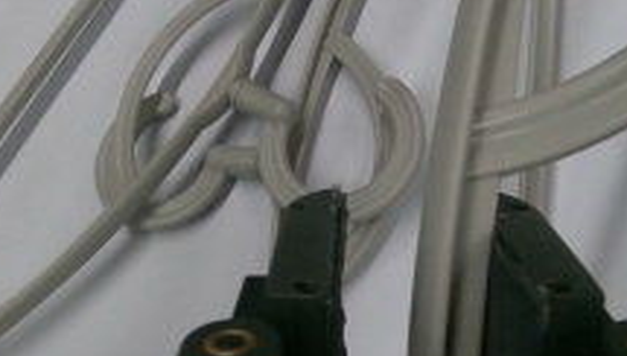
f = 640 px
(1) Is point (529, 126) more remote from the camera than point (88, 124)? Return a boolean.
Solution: false
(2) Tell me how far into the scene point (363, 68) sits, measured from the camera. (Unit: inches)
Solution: 10 inches
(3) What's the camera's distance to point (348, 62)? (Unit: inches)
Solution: 10 inches
